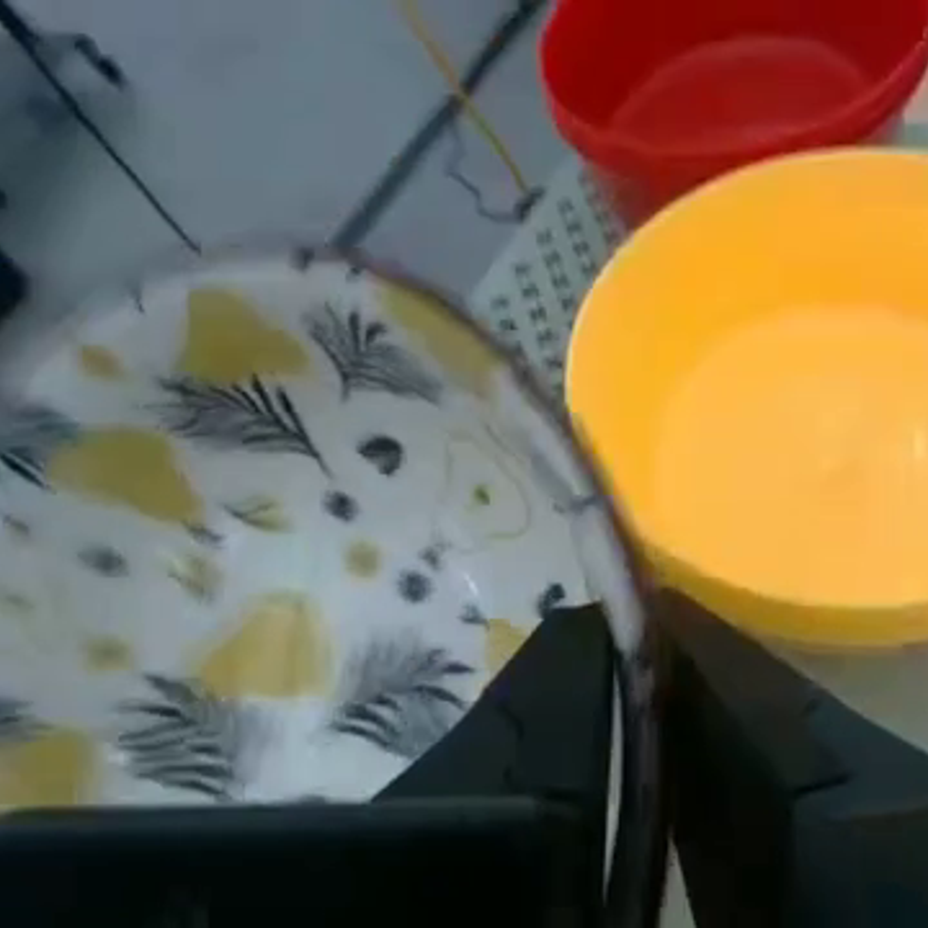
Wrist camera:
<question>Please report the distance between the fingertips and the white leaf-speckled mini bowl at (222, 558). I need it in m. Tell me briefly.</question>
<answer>About 0.096 meters straight-line.</answer>
